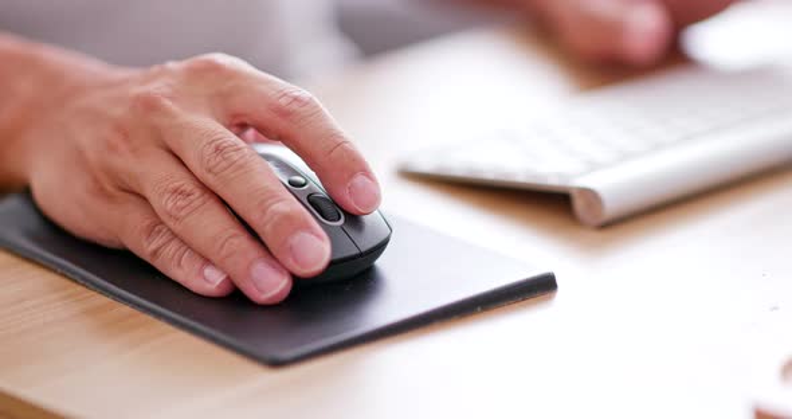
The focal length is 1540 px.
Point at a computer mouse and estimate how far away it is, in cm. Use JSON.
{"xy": [336, 223], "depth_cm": 62.3}
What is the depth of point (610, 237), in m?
0.685
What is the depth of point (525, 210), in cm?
72.3
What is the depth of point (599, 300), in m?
0.621
